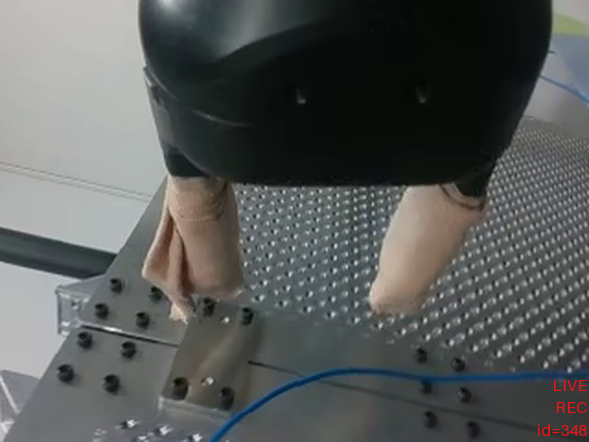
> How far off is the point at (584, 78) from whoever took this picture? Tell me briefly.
Looks like 1212 millimeters.
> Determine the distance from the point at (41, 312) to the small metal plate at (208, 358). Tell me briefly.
1054 millimeters or so.
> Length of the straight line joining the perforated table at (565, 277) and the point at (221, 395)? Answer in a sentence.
The distance is about 404 millimeters.
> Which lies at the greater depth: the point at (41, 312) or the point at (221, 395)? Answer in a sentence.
The point at (41, 312) is further.
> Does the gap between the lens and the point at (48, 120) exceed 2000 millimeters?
nope
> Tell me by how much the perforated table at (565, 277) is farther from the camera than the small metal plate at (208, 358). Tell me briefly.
Approximately 203 millimeters.
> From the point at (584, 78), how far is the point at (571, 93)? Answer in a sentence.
It's about 86 millimeters.
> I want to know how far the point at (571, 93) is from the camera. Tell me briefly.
Approximately 1297 millimeters.
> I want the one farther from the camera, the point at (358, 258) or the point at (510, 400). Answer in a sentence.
The point at (358, 258) lies farther out.
